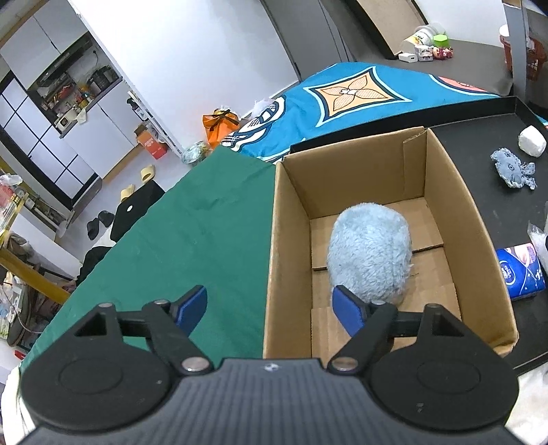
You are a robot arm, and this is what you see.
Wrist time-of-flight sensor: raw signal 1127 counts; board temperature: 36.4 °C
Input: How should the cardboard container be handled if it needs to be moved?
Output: Hold it gently by opposite sides and keep it level so the thin walls don't bend and the contents don't tip out.
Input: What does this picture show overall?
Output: A black gripper reaches toward an open cardboard box holding a round, speckled grey-white object, on a table with green and blue cloths and a few small items, with a kitchen area in the background.
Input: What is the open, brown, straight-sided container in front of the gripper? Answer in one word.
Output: Box
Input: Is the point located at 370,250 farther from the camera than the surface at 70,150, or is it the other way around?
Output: The surface at 70,150.
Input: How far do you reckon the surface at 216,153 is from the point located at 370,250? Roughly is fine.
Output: 45 cm.
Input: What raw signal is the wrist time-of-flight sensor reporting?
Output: The wrist time-of-flight sensor is reporting a raw signal of 1127 counts.
